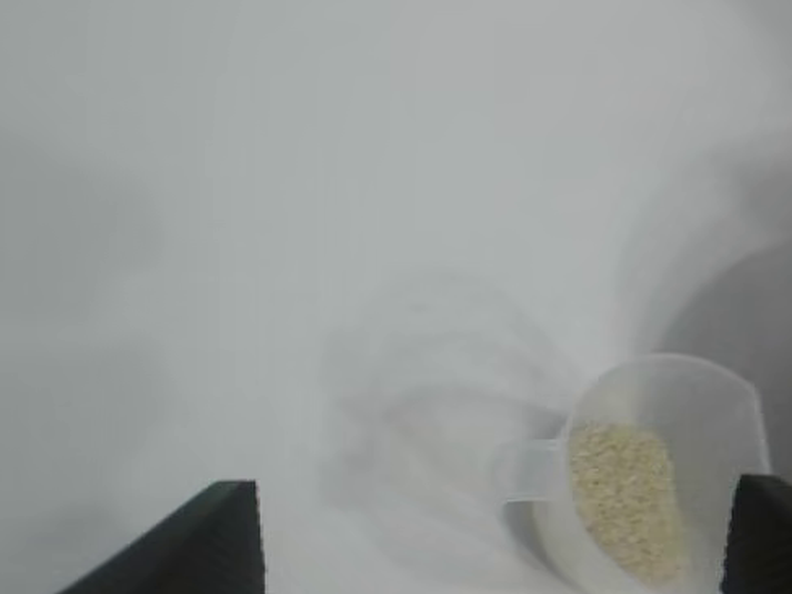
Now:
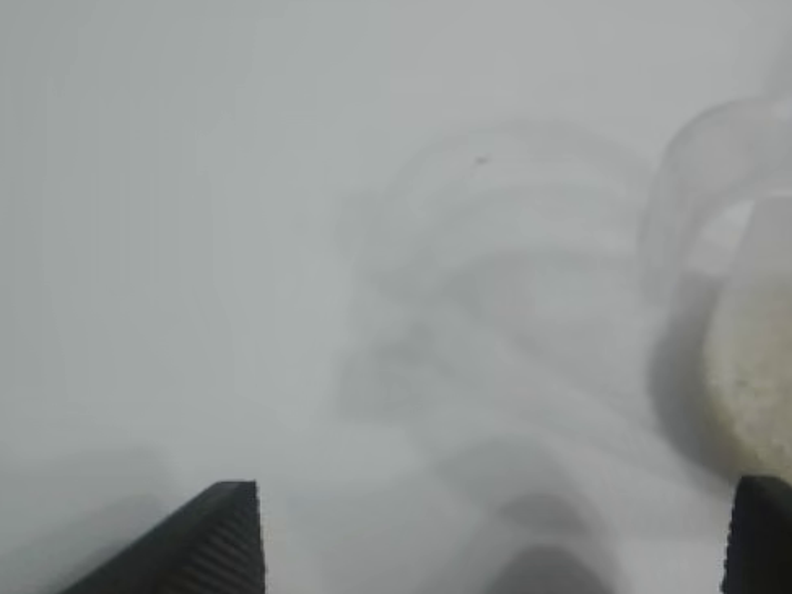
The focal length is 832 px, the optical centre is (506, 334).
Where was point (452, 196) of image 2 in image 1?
[391, 321]
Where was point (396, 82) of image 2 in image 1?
[356, 212]
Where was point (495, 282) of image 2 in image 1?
[413, 395]
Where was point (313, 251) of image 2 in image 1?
[291, 365]
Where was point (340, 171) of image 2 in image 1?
[312, 296]
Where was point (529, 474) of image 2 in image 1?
[421, 538]
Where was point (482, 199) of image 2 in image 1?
[411, 324]
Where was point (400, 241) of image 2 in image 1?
[352, 359]
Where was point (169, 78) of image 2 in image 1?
[186, 201]
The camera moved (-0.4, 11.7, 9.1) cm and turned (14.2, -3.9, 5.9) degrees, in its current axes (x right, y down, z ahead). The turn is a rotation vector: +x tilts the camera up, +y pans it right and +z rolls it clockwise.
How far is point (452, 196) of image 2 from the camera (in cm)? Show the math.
Match in image 1: (391, 321)
Lens distortion: small
With the camera's turn undone = (391, 321) rotated by (-14.2, 3.9, -5.9) degrees = (456, 539)
Parallax in y = 539 - 196 = 343 px
Pixels from centre = 539 - 334 = 205 px
Depth = (focal length * move down - pixels from centre * move ahead) / parallax = (832 * 11.7 - 205 * 9.1) / 343 = (9734.4 - 1865.5) / 343 = 7868.9 / 343 = 22.9 cm
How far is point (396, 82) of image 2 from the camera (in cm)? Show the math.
Match in image 1: (356, 212)
Lens distortion: small
With the camera's turn undone = (356, 212) rotated by (-14.2, 3.9, -5.9) degrees = (413, 432)
Parallax in y = 432 - 82 = 350 px
Pixels from centre = 432 - 334 = 98 px
Depth = (focal length * move down - pixels from centre * move ahead) / parallax = (832 * 11.7 - 98 * 9.1) / 350 = (9734.4 - 891.8) / 350 = 8842.6 / 350 = 25.3 cm
